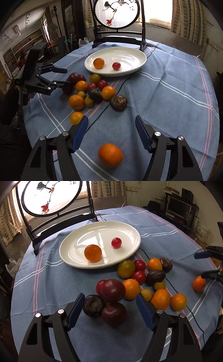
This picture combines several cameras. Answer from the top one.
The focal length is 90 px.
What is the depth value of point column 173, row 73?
27.7cm, roughly.

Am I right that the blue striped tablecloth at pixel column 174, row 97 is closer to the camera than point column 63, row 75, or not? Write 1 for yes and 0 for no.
1

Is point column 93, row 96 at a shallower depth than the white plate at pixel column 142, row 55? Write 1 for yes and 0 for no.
1

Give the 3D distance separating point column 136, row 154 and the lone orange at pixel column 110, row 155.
It's about 6.0cm.

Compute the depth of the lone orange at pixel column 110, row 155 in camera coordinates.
It's about 10.8cm away.

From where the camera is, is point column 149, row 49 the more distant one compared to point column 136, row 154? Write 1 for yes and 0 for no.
1

